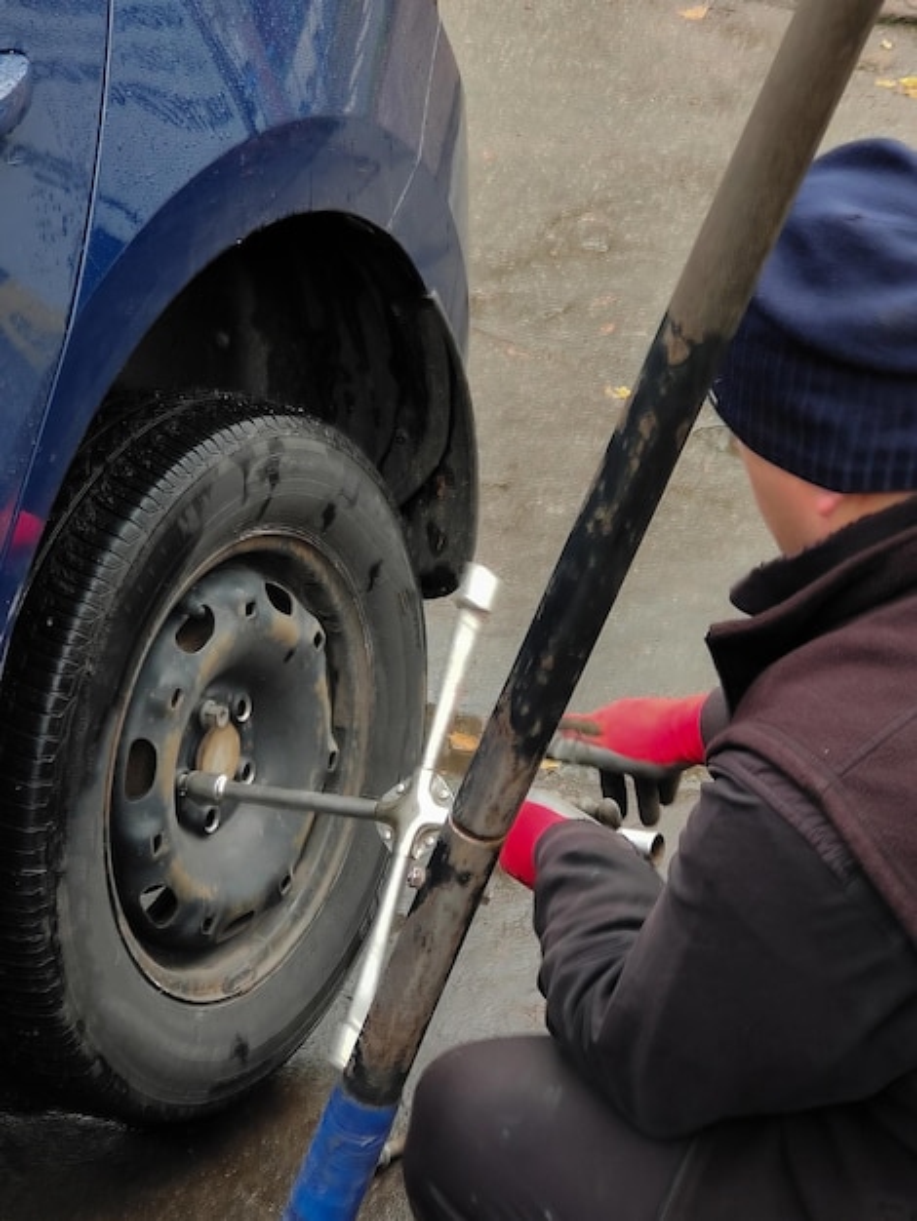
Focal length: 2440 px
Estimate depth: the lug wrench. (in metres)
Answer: 1.72 m.
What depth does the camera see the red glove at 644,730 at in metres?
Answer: 1.94 m.
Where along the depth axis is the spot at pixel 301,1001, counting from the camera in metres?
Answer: 2.05 m.
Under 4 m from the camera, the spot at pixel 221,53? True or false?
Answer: True.
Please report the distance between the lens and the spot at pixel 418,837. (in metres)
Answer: 1.71 m.
